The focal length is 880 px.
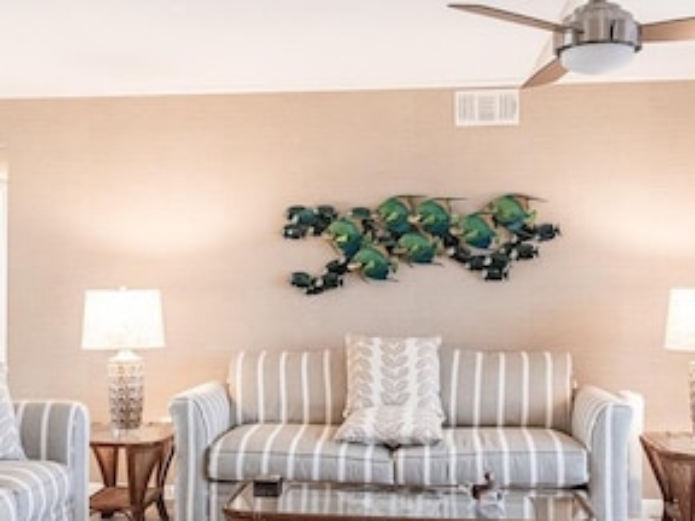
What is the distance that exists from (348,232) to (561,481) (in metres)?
1.84

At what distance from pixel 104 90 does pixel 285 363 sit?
1.95 m

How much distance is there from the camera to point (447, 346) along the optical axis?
503 centimetres

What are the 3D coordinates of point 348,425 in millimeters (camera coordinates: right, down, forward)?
(2, 803, 4240)

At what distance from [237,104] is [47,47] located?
4.08 feet

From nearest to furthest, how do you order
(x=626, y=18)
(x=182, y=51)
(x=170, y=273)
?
(x=626, y=18), (x=182, y=51), (x=170, y=273)

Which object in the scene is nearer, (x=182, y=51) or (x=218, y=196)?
(x=182, y=51)

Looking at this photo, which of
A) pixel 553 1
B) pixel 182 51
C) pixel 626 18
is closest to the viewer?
pixel 626 18

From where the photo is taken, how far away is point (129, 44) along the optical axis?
425cm

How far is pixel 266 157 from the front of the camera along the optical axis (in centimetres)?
517

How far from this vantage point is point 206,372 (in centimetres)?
514

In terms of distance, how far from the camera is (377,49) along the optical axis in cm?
436

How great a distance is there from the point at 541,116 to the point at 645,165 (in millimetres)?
626

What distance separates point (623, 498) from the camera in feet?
13.1

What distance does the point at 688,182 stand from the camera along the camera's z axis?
16.3ft

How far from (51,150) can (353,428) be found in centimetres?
257

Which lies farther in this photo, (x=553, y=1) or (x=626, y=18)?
(x=553, y=1)

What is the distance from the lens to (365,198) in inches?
202

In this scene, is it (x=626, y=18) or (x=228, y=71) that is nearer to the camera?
(x=626, y=18)

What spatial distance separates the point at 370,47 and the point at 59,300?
7.93 feet

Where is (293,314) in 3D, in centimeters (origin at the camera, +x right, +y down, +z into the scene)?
(-32, 32, 510)

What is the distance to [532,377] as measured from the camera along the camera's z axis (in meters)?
4.61

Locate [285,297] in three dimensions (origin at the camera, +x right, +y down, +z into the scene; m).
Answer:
(-0.36, 0.22, 5.11)
